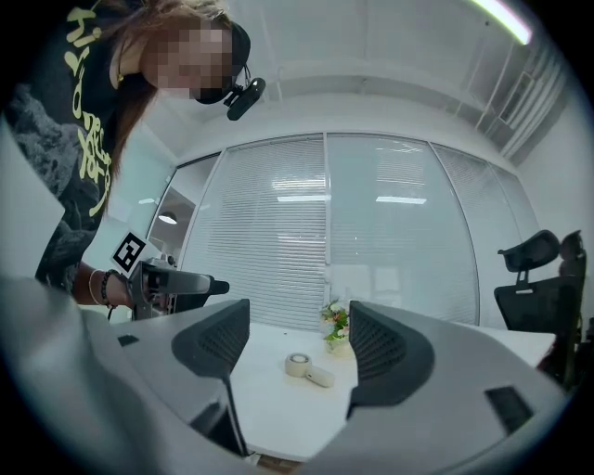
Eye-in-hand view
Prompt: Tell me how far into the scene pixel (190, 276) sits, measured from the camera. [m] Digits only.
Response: 0.14

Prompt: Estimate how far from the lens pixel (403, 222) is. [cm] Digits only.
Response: 75

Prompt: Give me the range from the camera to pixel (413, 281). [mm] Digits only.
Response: 625

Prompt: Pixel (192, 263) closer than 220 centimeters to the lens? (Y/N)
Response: Y.

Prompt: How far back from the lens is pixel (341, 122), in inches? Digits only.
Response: 46

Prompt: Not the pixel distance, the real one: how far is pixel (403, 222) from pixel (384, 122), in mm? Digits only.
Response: 1166

